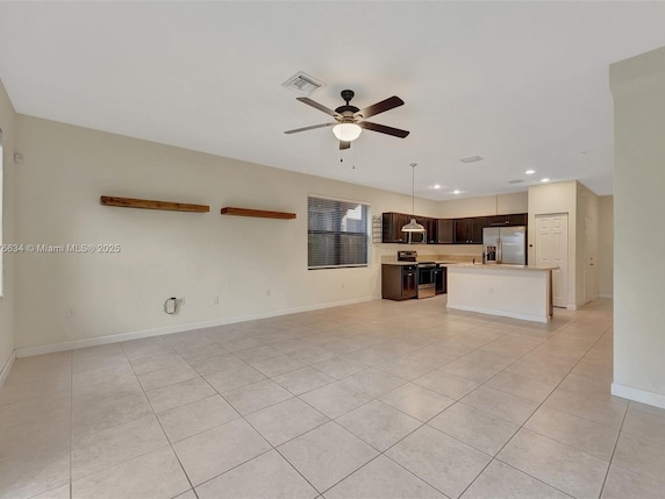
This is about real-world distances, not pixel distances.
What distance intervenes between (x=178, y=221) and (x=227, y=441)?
3.58 metres

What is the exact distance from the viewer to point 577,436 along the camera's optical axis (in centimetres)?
201

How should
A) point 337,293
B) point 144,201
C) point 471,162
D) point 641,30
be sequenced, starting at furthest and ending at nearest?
point 337,293 > point 471,162 > point 144,201 > point 641,30

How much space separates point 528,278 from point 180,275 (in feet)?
19.3

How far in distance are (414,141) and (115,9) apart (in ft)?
11.3

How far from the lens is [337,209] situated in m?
7.03

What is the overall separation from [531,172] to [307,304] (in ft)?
16.9

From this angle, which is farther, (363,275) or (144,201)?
(363,275)

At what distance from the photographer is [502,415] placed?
228 centimetres

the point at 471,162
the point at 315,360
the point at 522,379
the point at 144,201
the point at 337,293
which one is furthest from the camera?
the point at 337,293

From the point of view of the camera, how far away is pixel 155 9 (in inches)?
80.4

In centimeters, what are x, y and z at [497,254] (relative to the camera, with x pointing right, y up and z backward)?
(430, -12, -780)

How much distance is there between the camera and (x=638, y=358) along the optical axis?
7.96 feet

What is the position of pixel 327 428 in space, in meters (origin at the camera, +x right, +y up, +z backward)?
(-0.03, -1.27, -2.17)

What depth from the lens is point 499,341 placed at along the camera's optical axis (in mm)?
4126

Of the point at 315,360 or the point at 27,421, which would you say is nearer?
the point at 27,421

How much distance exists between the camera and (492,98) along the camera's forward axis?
3038mm

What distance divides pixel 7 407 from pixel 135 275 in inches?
81.3

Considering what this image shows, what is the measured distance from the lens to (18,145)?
3660 millimetres

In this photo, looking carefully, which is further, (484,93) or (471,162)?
(471,162)

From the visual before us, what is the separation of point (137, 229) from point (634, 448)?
18.1 ft

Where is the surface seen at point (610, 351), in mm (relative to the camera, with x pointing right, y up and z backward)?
(3440, -1261, -3644)

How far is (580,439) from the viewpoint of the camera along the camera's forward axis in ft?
6.50
